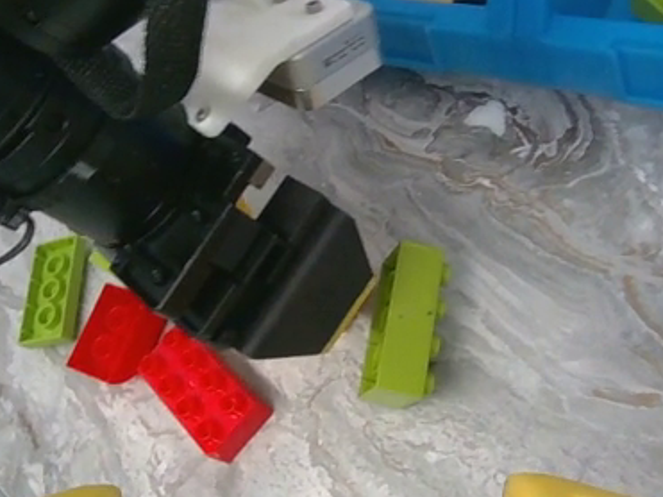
object width the red lego near (208, 399) ... 31 millimetres
distance camera to the red lego near (208, 399) ... 316 millimetres
estimated 3D distance, the red lego near (208, 399) to the lime green brick near (49, 322) ... 124 millimetres
the lime green brick near (49, 322) camera depth ... 386 millimetres
